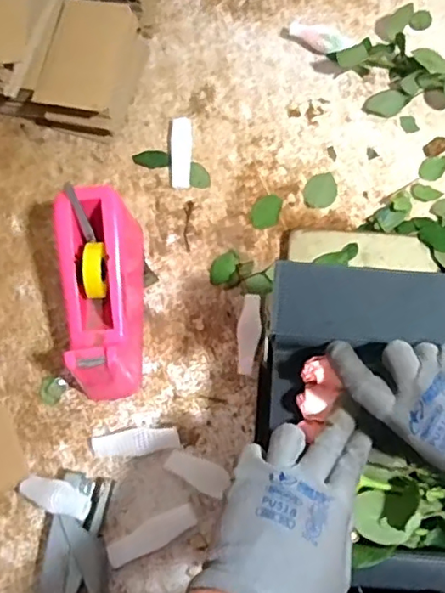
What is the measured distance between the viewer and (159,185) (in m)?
0.698

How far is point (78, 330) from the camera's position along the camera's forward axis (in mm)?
584

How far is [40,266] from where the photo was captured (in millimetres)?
673

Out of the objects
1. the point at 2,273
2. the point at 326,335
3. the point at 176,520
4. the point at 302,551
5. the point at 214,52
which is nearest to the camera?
the point at 302,551

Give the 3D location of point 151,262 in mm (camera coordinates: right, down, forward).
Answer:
(-81, -40, 672)

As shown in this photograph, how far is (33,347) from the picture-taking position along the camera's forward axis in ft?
2.124

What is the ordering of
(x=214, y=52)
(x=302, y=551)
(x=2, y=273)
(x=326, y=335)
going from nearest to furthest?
(x=302, y=551) < (x=326, y=335) < (x=2, y=273) < (x=214, y=52)

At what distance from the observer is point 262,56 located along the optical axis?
74.6cm

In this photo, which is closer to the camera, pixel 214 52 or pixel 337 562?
pixel 337 562

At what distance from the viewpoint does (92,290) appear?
1.901ft

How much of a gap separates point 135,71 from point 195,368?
1.254 feet

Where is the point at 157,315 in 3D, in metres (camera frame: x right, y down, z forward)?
(-0.072, 0.020, 0.653)

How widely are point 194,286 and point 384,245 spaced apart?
0.221 metres

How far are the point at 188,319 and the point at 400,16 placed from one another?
1.583 feet

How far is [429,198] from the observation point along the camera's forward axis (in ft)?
2.248

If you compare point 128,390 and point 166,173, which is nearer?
point 128,390

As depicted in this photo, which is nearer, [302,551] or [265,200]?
[302,551]

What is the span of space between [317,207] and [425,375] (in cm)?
32.4

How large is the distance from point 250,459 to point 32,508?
0.930 ft

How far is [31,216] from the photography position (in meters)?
0.692

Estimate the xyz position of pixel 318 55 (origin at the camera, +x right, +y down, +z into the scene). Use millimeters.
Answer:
(127, -321, 744)

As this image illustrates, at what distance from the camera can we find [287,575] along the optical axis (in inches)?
14.35

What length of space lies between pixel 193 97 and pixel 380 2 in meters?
0.299
